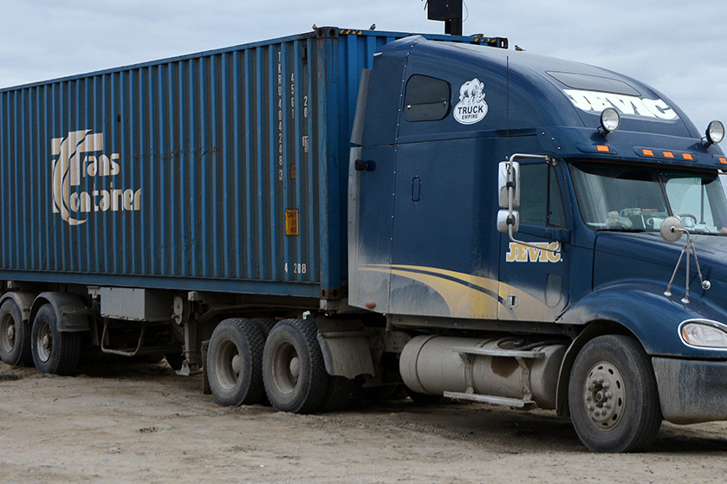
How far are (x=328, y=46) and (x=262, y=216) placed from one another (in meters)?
2.09

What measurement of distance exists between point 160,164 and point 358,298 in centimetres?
400

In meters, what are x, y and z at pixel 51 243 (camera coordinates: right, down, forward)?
(-4.38, 0.02, 16.71)

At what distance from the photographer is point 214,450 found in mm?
9811

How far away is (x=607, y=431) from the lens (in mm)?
9217

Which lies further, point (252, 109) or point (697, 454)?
point (252, 109)

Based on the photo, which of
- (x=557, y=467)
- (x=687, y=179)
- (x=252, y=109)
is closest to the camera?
(x=557, y=467)

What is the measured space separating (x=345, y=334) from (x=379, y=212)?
59.1 inches

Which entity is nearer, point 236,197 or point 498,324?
point 498,324

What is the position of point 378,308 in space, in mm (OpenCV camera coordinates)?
(144, 646, 11390)

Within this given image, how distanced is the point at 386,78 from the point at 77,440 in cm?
444

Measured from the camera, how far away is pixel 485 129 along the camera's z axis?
1043 centimetres

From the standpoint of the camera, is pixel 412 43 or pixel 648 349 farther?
pixel 412 43

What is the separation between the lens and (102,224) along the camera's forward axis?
15.5 meters

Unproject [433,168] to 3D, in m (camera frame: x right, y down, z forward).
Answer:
(0.65, -0.69, 10.90)

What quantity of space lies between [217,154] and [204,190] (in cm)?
47

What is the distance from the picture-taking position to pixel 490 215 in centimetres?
1033

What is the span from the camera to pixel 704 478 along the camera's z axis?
7.94m

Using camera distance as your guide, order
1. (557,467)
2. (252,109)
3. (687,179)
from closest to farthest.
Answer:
(557,467)
(687,179)
(252,109)

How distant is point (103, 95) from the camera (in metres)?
15.5

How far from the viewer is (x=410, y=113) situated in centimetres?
1118

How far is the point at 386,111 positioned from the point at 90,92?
5887 millimetres

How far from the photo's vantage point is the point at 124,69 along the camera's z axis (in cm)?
1507
